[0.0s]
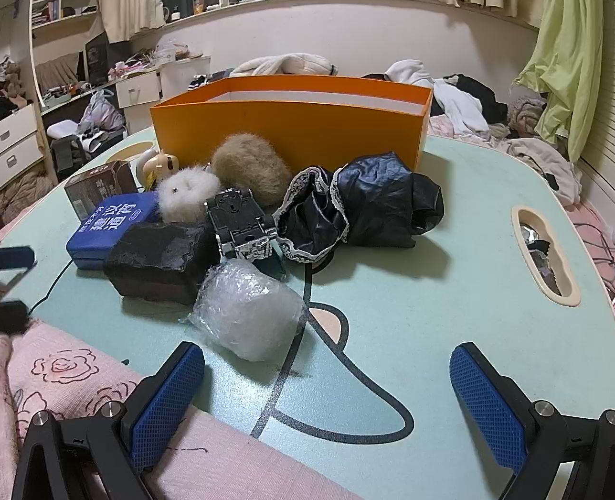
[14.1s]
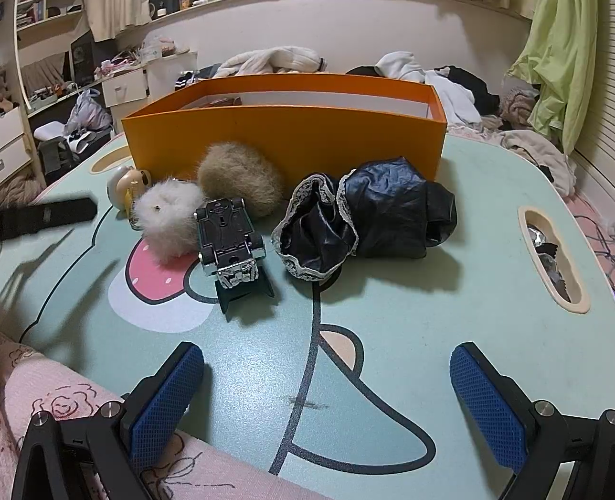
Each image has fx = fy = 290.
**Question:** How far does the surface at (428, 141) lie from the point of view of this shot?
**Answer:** 16.0 cm

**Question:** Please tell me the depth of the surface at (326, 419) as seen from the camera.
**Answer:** 9.3 cm

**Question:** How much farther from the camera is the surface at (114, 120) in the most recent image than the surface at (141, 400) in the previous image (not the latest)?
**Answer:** 108.3 cm

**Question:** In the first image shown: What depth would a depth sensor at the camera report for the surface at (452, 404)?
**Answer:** 9.6 cm

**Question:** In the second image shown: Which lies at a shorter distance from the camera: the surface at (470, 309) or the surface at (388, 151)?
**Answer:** the surface at (470, 309)

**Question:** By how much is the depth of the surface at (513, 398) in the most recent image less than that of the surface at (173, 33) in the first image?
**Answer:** 93.3 cm

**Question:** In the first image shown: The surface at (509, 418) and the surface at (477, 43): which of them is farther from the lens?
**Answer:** the surface at (477, 43)

